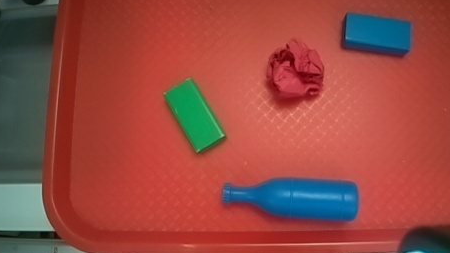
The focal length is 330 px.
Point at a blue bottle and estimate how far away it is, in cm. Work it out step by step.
Pixel: (296, 198)
Endpoints: (222, 194), (358, 202)
Apparent size = sqrt((358 - 222)^2 + (202 - 194)^2) = 136 px
Actual size: about 11.0 cm
Depth = focal length * actual size / apparent size = 330 * 11.0 / 136 = 26.7 cm
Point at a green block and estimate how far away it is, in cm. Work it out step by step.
Pixel: (195, 114)
Endpoints: (177, 86), (212, 146)
Apparent size = sqrt((212 - 177)^2 + (146 - 86)^2) = 69 px
Actual size: about 6.1 cm
Depth = focal length * actual size / apparent size = 330 * 6.1 / 69 = 29.2 cm
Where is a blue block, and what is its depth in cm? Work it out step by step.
Pixel: (378, 33)
Endpoints: (343, 30), (411, 39)
Apparent size = sqrt((411 - 343)^2 + (39 - 30)^2) = 69 px
Actual size: about 6.3 cm
Depth = focal length * actual size / apparent size = 330 * 6.3 / 69 = 30.1 cm
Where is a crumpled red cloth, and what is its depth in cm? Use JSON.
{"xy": [296, 68], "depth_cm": 26.1}
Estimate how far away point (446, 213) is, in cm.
28.3
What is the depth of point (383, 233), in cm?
27.6
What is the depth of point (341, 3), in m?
0.302
